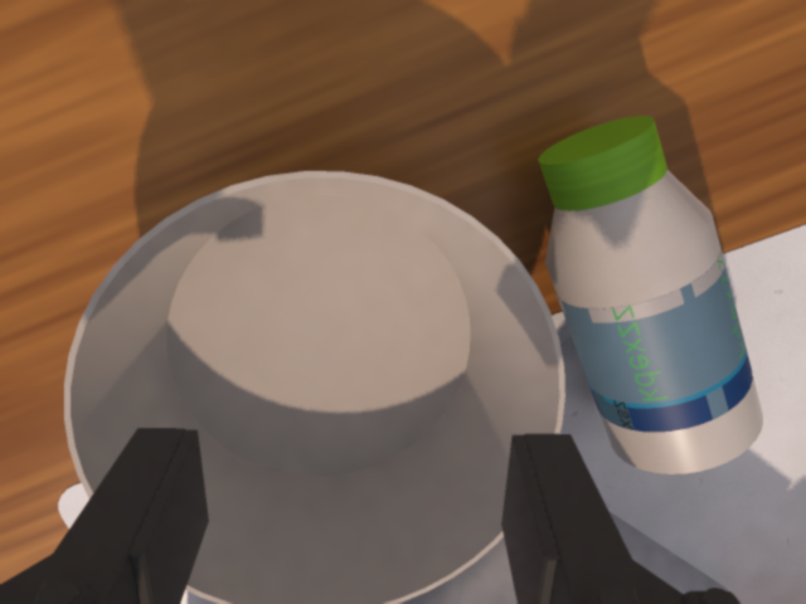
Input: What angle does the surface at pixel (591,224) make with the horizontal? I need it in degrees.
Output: 50
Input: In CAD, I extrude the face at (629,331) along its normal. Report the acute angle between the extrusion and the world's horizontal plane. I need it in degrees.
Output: 56
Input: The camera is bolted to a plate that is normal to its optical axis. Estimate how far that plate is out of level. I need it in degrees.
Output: 20
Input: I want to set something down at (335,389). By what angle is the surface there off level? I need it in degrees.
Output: 0
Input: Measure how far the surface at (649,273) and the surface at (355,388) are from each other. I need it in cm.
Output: 9
